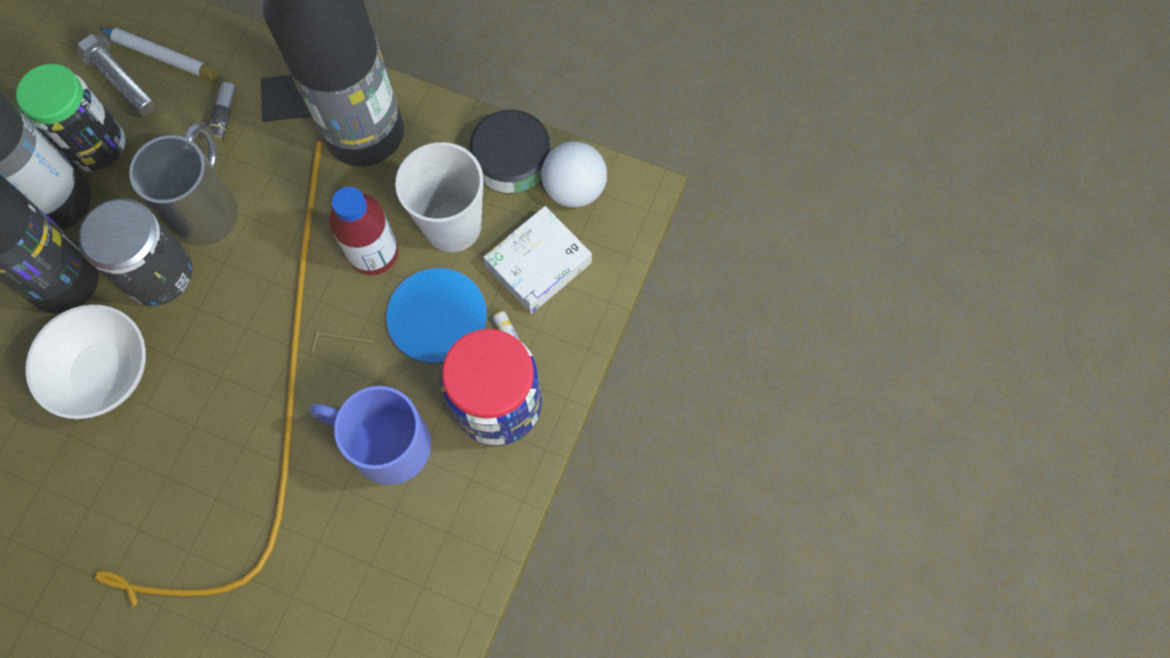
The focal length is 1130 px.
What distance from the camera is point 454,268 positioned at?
3.852 ft

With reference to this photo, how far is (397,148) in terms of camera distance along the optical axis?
1.219 m

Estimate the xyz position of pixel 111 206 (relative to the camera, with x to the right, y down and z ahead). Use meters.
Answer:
(-0.452, -0.117, 1.080)

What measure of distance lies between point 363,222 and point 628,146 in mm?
930

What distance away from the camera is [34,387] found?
1.100m

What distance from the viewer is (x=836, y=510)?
173.6 cm

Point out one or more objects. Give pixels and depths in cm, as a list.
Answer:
- can [135,252]: 106.4 cm
- tile [282,99]: 123.7 cm

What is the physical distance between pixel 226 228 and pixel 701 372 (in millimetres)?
861

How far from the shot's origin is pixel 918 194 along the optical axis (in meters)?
1.904

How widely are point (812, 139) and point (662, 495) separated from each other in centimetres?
67.2

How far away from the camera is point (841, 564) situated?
1710 mm

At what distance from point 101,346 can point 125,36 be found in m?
0.358

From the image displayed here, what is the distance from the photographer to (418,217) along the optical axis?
1.076 m

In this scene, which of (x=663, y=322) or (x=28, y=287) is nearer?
(x=28, y=287)

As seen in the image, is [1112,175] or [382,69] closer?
[382,69]

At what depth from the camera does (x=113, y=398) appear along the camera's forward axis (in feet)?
3.692

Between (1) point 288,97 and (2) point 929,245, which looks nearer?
(1) point 288,97

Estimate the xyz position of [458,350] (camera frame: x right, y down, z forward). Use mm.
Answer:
(-115, 19, 1026)
